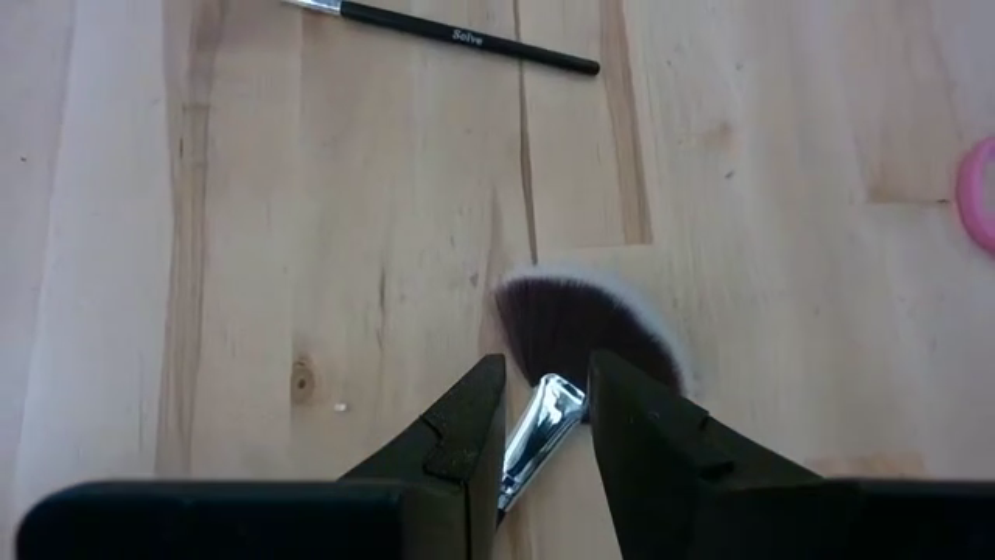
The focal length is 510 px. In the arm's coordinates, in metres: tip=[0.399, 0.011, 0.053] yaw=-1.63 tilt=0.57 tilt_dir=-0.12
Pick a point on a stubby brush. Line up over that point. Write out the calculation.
Stubby brush: at (571, 311)
Spot straight below the gripper: (526, 381)
Error right in the image ≈ 0.017 m
Error up in the image ≈ 0.024 m
Image right, in the arm's axes = (cos(yaw), sin(yaw)) = (cos(-1.63), sin(-1.63)) = (-0.059, -0.998)
Image up, in the arm's axes = (-sin(yaw), cos(yaw)) = (0.998, -0.059)
Move = error right × image right + error up × image up = 0.017 × (-0.059, -0.998) + 0.024 × (0.998, -0.059) = (0.023, -0.018) m
Goal = tip + move = (0.399, 0.011) + (0.023, -0.018) = (0.422, -0.007) m
Length of the move = √(0.023² + (-0.018)²) = 0.029 m
Lined up before moving (within 0.02 m)? 0.029 ≥ 0.02, so no
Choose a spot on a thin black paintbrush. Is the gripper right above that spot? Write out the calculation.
Thin black paintbrush: at (585, 67)
Spot straight below the gripper: (526, 381)
Error right in the image ≈ 0.025 m
Error up in the image ≈ 0.122 m
Image right, in the arm's axes = (cos(yaw), sin(yaw)) = (cos(-1.63), sin(-1.63)) = (-0.059, -0.998)
Image up, in the arm's axes = (-sin(yaw), cos(yaw)) = (0.998, -0.059)
Move = error right × image right + error up × image up = 0.025 × (-0.059, -0.998) + 0.122 × (0.998, -0.059) = (0.120, -0.032) m
Goal = tip + move = (0.399, 0.011) + (0.120, -0.032) = (0.519, -0.021) m
Length of the move = √(0.120² + (-0.032)²) = 0.124 m
Lined up (within 0.02 m)? 0.124 ≥ 0.02, so no
